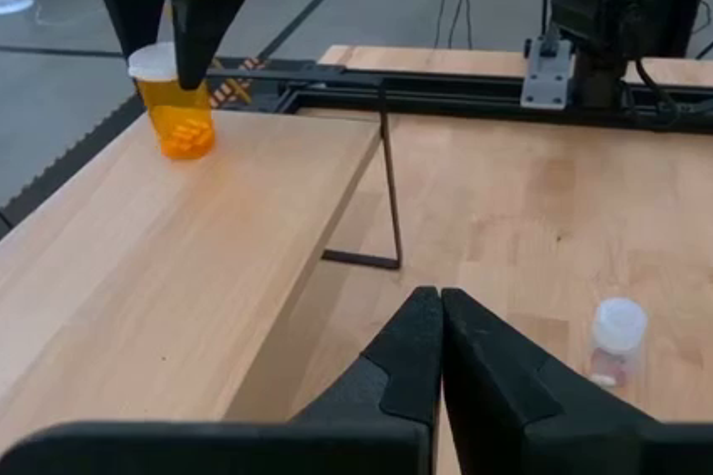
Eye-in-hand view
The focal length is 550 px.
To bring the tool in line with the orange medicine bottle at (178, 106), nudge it left.
